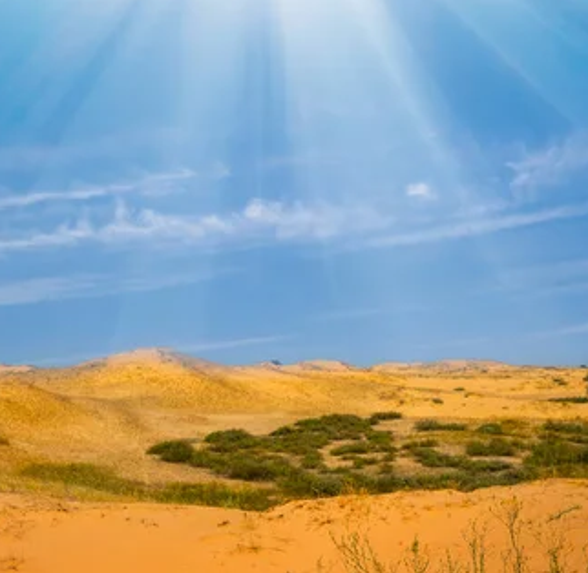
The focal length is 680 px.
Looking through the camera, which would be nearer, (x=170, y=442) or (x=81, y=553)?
(x=81, y=553)

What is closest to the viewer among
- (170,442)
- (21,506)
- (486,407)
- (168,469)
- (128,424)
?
(21,506)

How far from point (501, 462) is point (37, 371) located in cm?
6545

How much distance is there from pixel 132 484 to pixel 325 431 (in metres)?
17.8

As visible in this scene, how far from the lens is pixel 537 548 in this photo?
30.3ft

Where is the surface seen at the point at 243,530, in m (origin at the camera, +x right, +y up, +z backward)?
(-0.81, -3.79, -11.30)

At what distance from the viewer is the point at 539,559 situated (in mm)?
8910

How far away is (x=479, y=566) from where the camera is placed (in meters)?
8.23

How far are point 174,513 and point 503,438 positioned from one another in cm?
2235

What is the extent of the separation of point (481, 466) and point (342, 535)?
590 inches

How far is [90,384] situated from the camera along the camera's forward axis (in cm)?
6295

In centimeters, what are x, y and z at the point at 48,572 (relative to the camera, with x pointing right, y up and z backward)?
(-329, -376, -954)

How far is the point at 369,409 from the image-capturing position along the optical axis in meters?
54.9

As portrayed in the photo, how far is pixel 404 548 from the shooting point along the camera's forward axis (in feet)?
32.4

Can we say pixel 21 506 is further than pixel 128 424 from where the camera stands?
No

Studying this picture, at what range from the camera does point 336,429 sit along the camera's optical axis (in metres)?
39.8

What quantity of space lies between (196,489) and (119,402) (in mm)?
34345

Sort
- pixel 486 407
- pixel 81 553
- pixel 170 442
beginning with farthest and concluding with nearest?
pixel 486 407, pixel 170 442, pixel 81 553

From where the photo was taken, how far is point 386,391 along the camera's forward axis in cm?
6865

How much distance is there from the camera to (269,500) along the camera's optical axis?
63.5 feet

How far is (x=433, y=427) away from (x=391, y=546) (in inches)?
1150

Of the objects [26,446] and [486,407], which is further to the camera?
[486,407]

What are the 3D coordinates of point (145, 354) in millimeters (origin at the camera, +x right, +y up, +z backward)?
(-16501, -7376, -75894)
